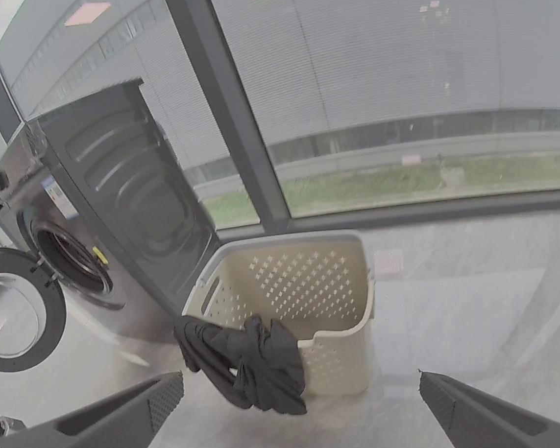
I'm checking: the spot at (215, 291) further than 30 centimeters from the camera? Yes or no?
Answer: Yes
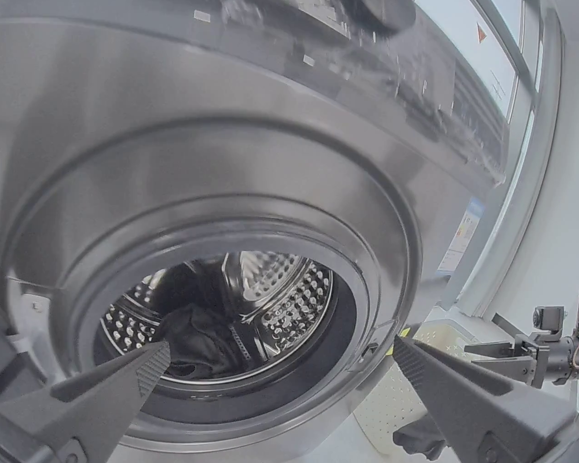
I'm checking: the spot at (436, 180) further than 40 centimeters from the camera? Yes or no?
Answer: No
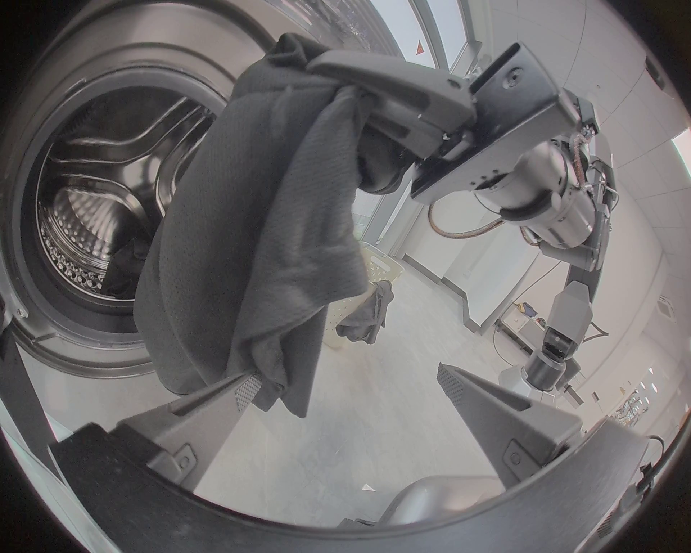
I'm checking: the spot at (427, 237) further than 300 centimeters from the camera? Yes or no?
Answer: No
